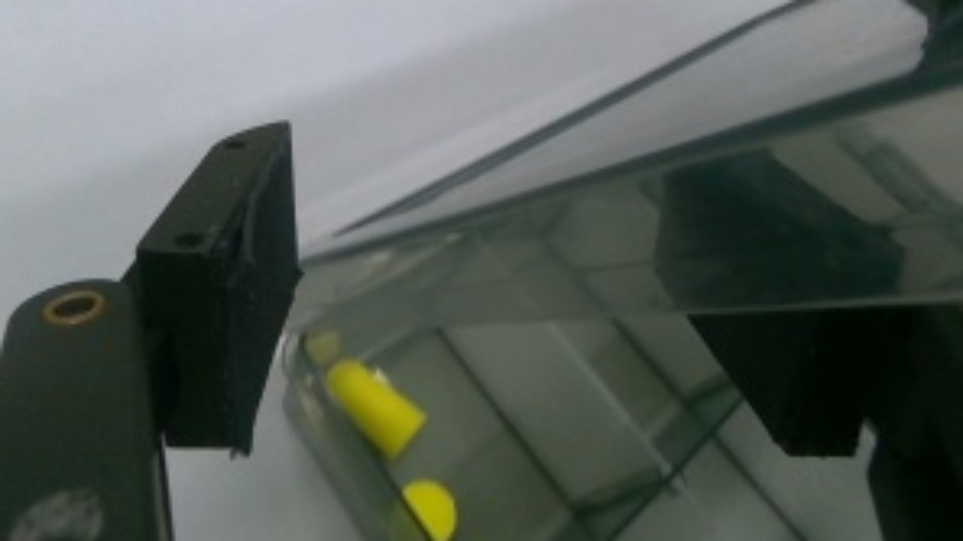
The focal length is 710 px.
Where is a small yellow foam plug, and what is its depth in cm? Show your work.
Position in the image: (387, 416)
Endpoints: (337, 367), (410, 440)
Size in the image = sqrt((410 - 337)^2 + (440 - 367)^2) = 103 px
True size ≈ 2.4 cm
Distance = focal length * true size / size in the image = 710 * 2.4 / 103 = 16.5 cm
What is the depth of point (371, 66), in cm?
24.3
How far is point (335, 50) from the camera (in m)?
0.24
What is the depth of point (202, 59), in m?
0.23
